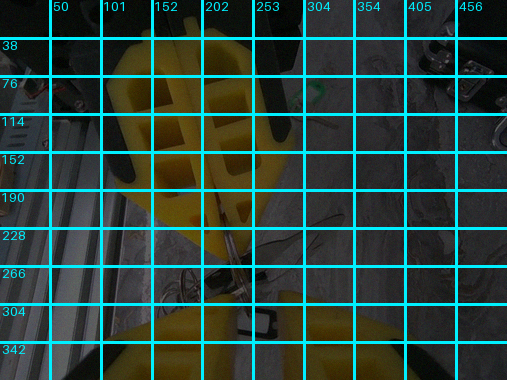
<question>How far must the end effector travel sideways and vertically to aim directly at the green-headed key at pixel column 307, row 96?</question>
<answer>Right 5.8 centimeters, then up 2.0 centimeters.</answer>
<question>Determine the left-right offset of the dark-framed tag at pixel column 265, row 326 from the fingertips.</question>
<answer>Right 0.8 centimeters.</answer>
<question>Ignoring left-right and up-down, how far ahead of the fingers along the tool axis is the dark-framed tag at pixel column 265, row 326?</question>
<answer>10.6 centimeters.</answer>
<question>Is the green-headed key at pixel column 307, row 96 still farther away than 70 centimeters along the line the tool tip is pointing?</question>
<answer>No.</answer>
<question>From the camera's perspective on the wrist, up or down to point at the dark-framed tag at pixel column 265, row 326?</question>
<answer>Down.</answer>
